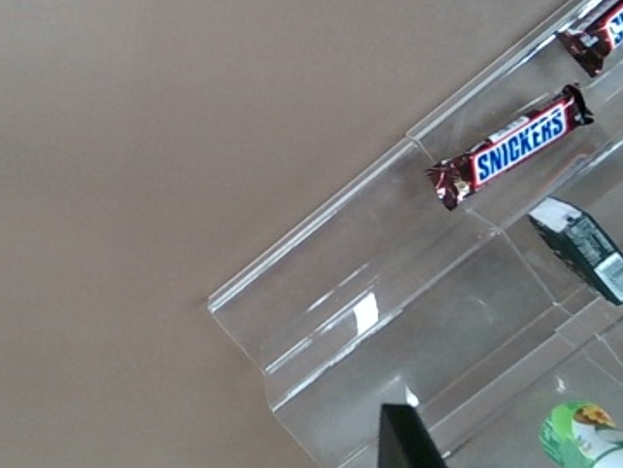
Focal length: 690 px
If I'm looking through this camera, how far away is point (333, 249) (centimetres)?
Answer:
61.1 centimetres
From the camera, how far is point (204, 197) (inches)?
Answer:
23.5 inches
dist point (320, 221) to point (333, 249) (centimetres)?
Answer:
2.8 centimetres
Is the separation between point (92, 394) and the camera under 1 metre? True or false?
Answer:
True
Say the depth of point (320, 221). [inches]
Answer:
23.7 inches
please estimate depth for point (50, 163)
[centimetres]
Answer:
57.7 centimetres
